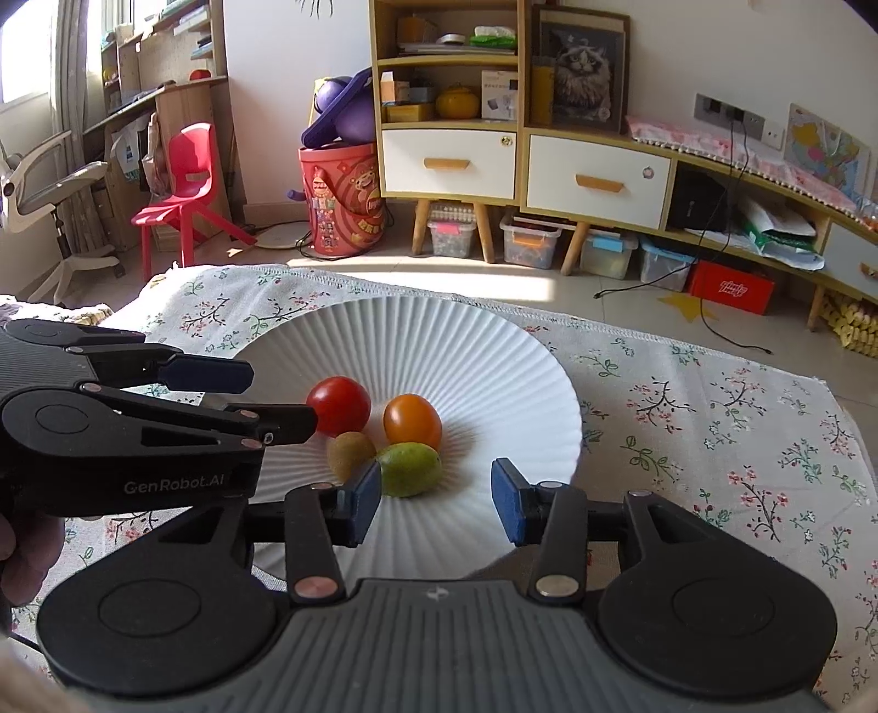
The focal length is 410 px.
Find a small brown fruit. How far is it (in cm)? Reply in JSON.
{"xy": [350, 454], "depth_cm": 20.3}
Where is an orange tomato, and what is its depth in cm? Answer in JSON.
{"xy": [413, 421], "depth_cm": 20.8}
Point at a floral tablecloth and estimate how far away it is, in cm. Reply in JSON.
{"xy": [714, 417], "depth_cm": 25.2}
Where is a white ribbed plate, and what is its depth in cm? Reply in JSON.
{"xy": [439, 340], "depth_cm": 27.2}
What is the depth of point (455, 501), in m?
0.188
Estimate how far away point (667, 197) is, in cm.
83.8
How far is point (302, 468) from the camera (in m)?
0.211
